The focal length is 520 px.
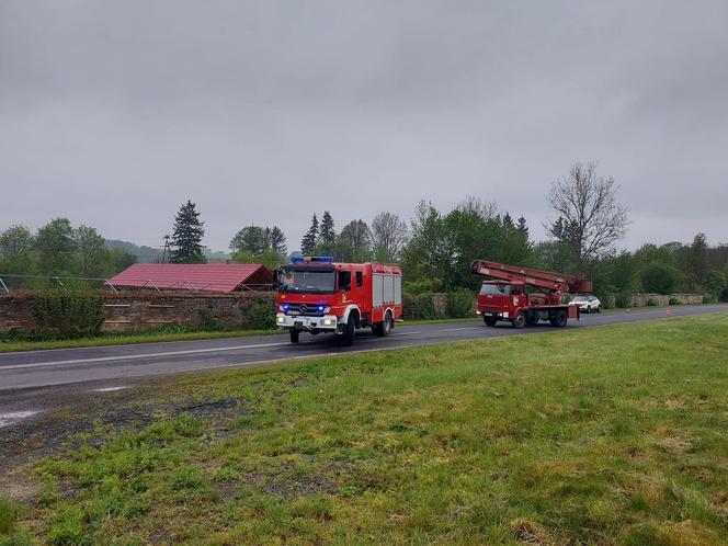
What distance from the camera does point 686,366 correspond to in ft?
33.8

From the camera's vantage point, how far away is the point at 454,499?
4.24 metres

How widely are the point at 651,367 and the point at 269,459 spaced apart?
817 centimetres

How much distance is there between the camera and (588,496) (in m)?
4.14

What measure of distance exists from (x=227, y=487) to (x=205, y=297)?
18.6 meters

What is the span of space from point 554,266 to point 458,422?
193ft

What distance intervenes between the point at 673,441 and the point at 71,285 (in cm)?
2080

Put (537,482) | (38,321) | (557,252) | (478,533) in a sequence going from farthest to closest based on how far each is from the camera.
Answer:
(557,252)
(38,321)
(537,482)
(478,533)

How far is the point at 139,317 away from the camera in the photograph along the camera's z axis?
20.7 metres

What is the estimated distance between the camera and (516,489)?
4367 mm

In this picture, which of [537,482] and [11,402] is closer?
[537,482]

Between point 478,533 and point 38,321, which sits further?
point 38,321

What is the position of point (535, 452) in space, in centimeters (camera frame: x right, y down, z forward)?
(174, 182, 529)

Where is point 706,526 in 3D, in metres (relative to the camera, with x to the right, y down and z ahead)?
(2.33, 1.73, 3.55)

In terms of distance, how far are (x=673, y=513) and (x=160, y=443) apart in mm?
5059

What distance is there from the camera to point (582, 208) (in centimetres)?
5481

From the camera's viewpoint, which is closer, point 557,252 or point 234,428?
point 234,428

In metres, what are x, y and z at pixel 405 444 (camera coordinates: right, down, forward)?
(0.45, 1.89, 5.74)

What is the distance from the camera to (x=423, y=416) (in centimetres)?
675

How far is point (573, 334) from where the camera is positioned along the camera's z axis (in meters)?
19.0

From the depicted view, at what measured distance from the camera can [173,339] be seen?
19109 mm

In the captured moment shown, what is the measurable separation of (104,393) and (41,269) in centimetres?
6937

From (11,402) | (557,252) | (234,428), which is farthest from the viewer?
(557,252)
